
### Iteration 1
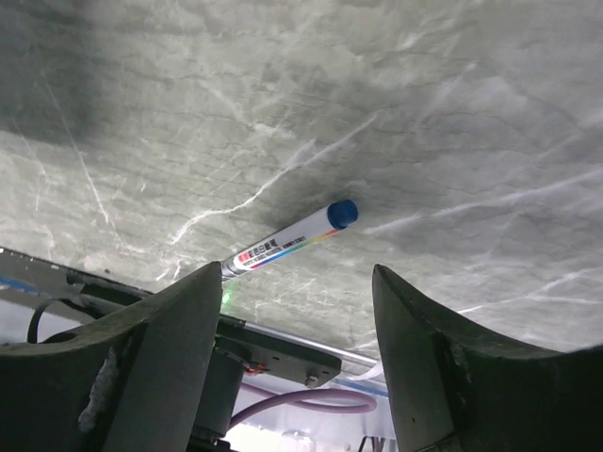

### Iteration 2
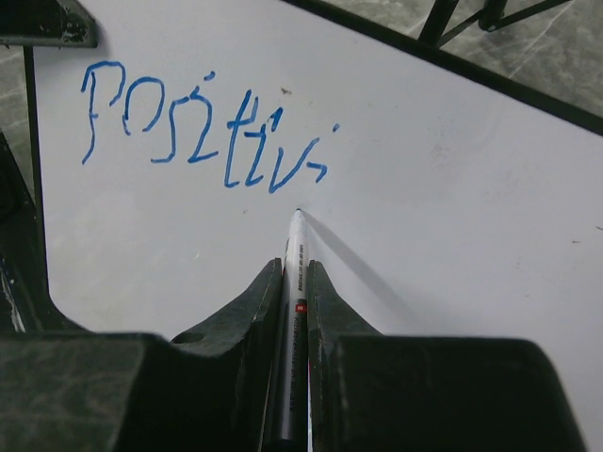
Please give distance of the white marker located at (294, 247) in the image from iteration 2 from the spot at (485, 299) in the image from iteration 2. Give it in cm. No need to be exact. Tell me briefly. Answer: Roughly 10 centimeters in a straight line.
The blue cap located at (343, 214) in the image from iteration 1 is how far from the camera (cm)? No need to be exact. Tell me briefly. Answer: It's roughly 14 centimeters from the lens.
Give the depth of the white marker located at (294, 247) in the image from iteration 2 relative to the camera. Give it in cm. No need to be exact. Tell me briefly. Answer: 15 centimeters or so.
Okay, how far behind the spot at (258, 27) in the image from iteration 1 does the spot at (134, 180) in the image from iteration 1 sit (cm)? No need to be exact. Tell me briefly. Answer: by 6 centimeters
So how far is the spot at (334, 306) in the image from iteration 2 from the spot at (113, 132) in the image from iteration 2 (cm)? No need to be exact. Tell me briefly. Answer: They're about 19 centimeters apart.
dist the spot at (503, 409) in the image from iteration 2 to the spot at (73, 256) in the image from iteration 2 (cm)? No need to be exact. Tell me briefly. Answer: I get 30 centimeters.
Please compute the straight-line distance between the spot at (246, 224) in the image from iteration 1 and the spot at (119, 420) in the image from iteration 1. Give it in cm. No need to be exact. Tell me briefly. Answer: Around 10 centimeters, point to point.
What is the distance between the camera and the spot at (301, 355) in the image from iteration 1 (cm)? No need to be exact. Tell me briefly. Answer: Looks like 28 centimeters.
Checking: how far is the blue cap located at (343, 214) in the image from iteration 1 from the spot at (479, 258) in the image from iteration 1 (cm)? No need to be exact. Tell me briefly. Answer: I'd say 6 centimeters.
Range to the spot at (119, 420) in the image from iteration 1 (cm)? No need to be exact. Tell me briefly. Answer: The spot at (119, 420) in the image from iteration 1 sits about 7 centimeters away.
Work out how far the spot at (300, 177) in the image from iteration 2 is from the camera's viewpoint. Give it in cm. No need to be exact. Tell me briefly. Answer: Around 19 centimeters.
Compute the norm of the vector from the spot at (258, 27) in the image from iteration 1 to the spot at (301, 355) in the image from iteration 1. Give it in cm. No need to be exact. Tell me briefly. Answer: Around 24 centimeters.
